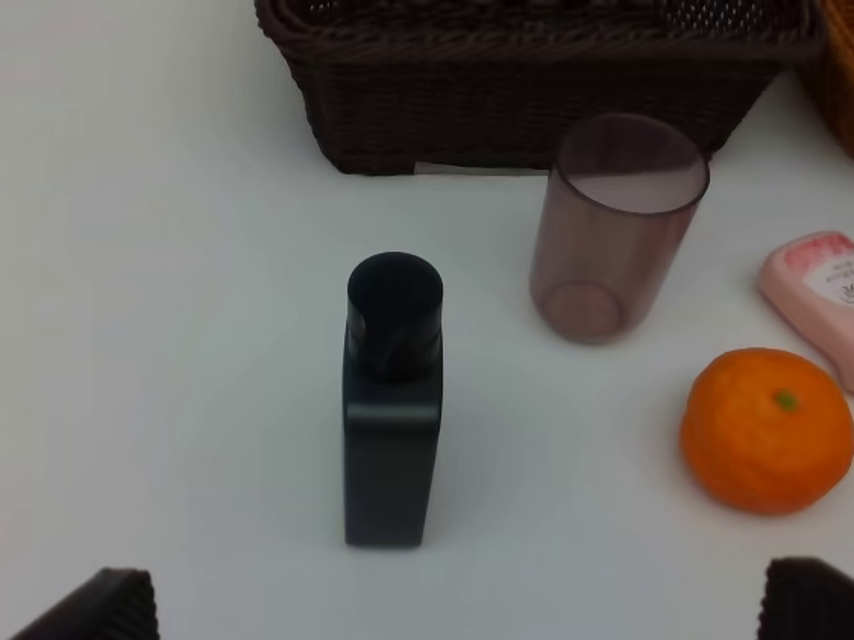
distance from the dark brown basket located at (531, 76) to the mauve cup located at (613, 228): 4.8 inches
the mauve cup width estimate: 2.5 inches
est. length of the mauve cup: 4.5 inches
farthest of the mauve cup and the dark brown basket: the dark brown basket
